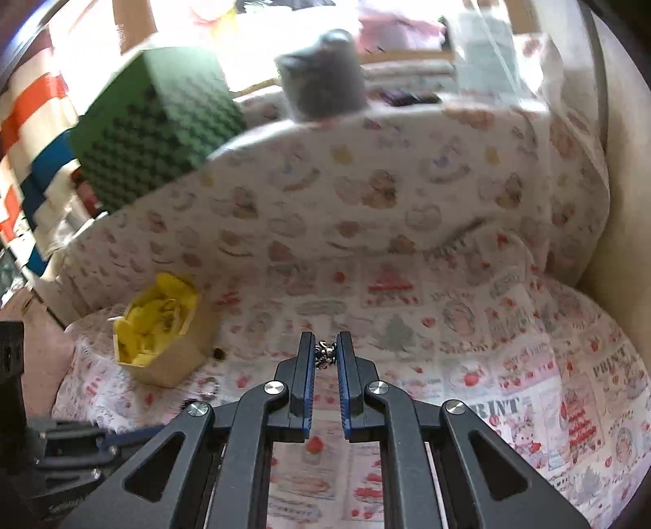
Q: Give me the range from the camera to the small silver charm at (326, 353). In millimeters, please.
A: The small silver charm at (326, 353) sits about 129 mm away.
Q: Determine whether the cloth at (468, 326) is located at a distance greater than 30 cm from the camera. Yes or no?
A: no
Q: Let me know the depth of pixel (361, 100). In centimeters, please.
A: That's 18.4 cm.
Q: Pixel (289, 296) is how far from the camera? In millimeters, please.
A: Roughly 244 mm from the viewpoint.
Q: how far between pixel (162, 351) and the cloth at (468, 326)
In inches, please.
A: It comes to 9.9 in.
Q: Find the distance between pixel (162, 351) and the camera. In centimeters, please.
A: Estimated at 17.2 cm.
